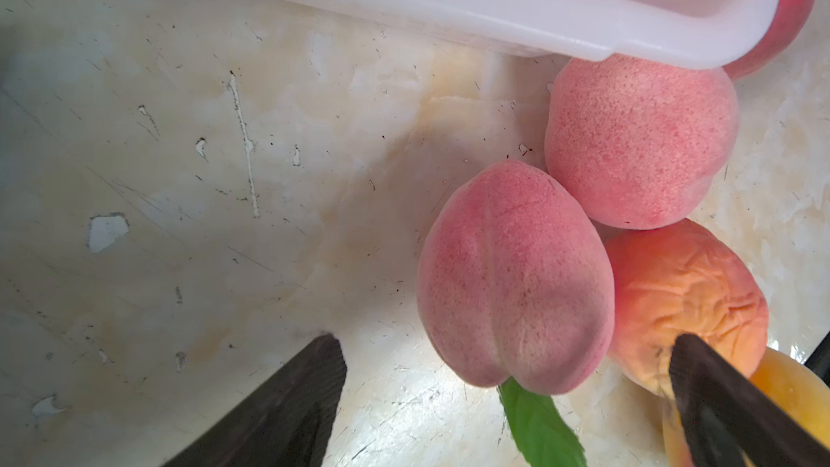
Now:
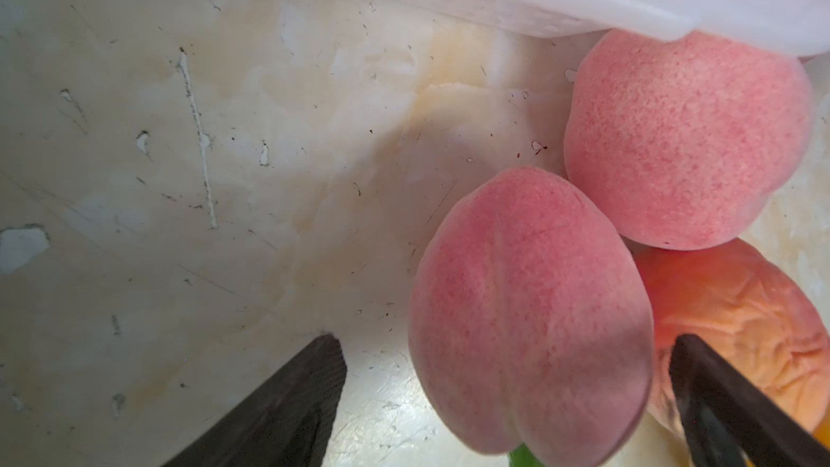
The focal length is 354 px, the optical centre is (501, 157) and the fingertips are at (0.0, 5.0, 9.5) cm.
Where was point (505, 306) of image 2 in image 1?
[492, 263]
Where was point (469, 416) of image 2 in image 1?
[466, 351]
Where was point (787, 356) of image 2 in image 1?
[724, 310]
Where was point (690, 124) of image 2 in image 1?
[636, 122]
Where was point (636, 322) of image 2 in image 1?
[594, 275]
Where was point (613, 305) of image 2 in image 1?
[575, 260]
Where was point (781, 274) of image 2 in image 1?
[725, 248]
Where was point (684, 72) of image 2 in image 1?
[631, 83]
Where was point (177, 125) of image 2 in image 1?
[227, 133]
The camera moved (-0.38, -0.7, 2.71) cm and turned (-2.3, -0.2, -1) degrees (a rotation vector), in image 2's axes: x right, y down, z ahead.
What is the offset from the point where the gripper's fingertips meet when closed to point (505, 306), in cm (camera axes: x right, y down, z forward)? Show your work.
Same point in image 1: (492, 263)
Lens distortion: small
Without the rotation = (492, 263) rotated by (2.3, 0.2, 1) degrees = (492, 248)
Parallax in y = 248 - 306 = -58 px
Pixels from centre = 248 - 157 = 91 px
Depth = (focal length · move down - pixels from centre · move ahead) / parallax = (354 · (-0.7) - 91 · 2.71) / (-58) = (-247.8 - 246.61) / (-58) = -494.41 / (-58) = 8.5 cm
Right of the camera ≈ 0.1 cm
Down from the camera ≈ 3.4 cm
From the fingertips = (right, down, depth) - fingertips = (0.1, 3.4, 8.5) - (0.0, 5.0, 9.5) = (0.1, -1.6, -1.0) cm
Is that point where the fingertips would close? no
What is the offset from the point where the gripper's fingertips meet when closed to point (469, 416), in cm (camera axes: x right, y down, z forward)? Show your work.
Same point in image 1: (466, 351)
Lens distortion: small
Without the rotation = (466, 351) rotated by (2.3, 0.2, 1) degrees = (465, 332)
Parallax in y = 332 - 416 = -84 px
Pixels from centre = 332 - 157 = 175 px
Depth = (focal length · move down - pixels from centre · move ahead) / parallax = (354 · (-0.7) - 175 · 2.71) / (-84) = (-247.8 - 474.25) / (-84) = -722.05 / (-84) = 8.6 cm
Right of the camera ≈ -0.8 cm
Down from the camera ≈ 5.9 cm
From the fingertips = (right, down, depth) - fingertips = (-0.8, 5.9, 8.6) - (0.0, 5.0, 9.5) = (-0.8, 0.9, -0.9) cm
Is that point where the fingertips would close? yes
